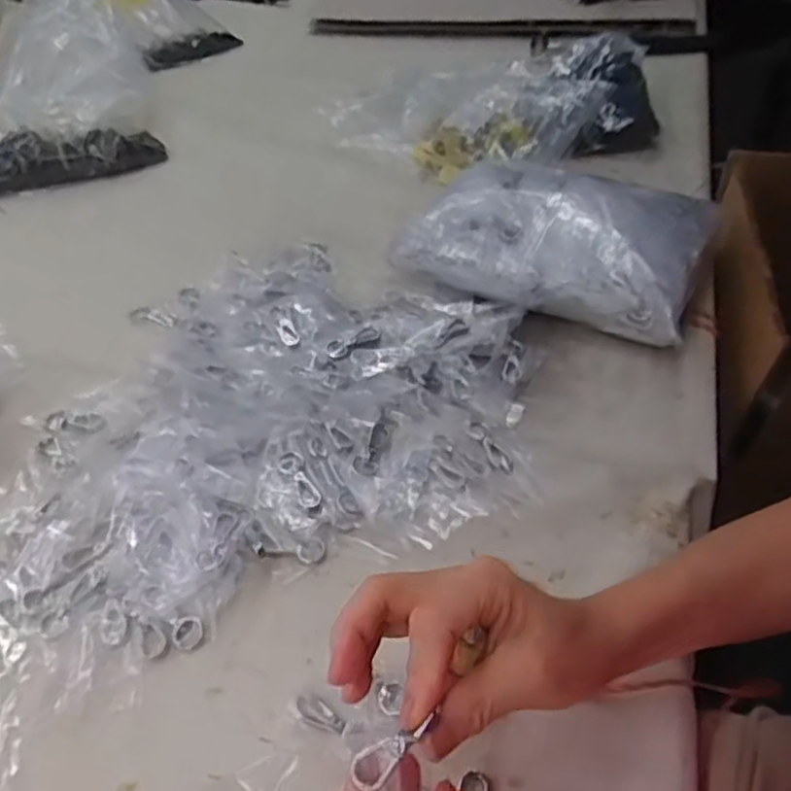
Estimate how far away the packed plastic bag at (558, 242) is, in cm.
62.0
